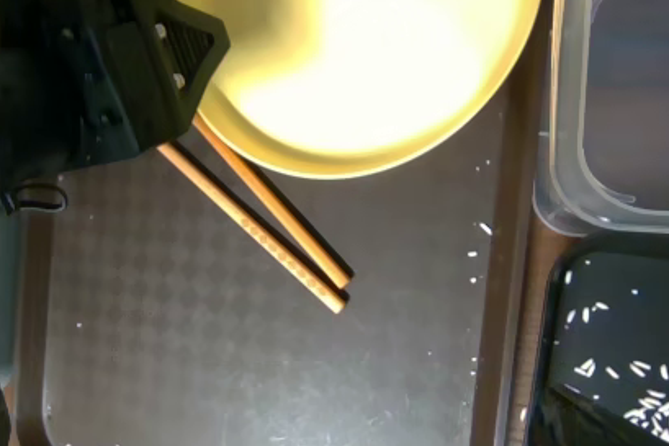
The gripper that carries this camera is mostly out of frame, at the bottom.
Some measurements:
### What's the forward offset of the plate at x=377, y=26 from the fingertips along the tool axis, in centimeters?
21.9

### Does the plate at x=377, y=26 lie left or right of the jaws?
right

